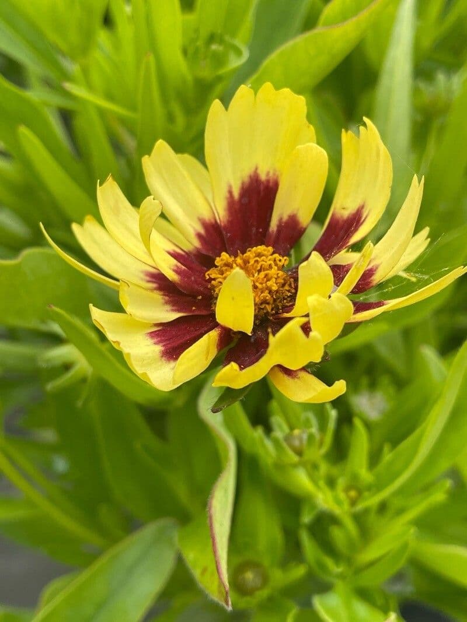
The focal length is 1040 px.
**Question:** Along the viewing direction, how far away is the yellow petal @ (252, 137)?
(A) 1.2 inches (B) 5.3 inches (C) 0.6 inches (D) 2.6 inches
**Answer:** B

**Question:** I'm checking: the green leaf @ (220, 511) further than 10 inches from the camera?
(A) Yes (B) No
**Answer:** B

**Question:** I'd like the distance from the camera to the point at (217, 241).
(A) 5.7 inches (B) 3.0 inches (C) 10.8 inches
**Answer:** A

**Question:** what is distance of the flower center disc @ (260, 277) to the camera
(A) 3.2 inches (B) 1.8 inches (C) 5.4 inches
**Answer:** C

